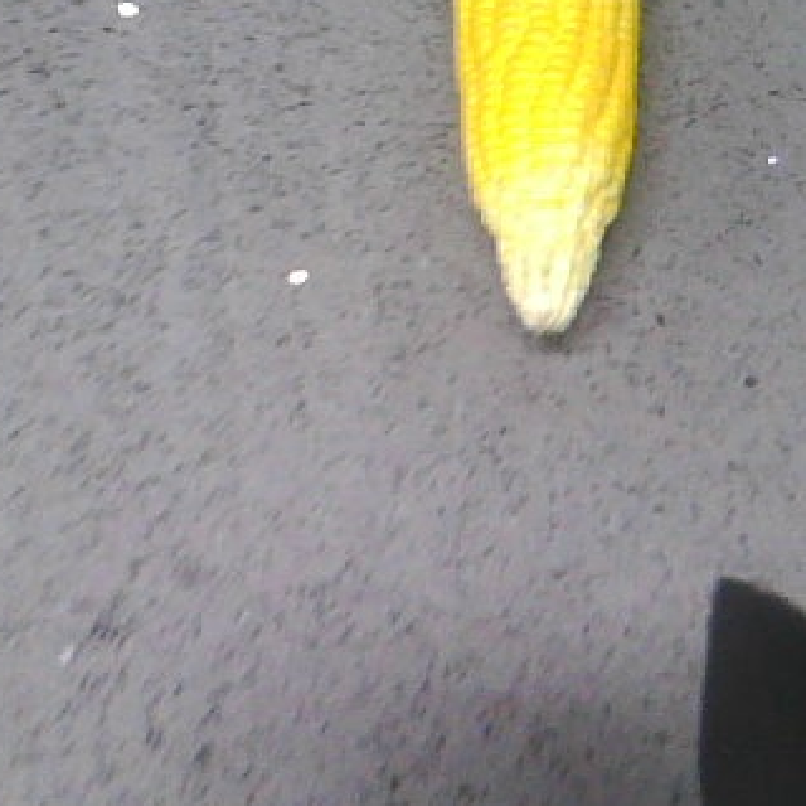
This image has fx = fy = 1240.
Estimate the left/right move needed to align the gripper with the corn. Report lengths in inches. Just about 2.0 inches to the right.
From what the wrist cam shows, up or down to be dead-on the corn? Up, in its own frame.
Along the approach direction, how far is the corn past the fingertips (inches)? About 8.5 inches.
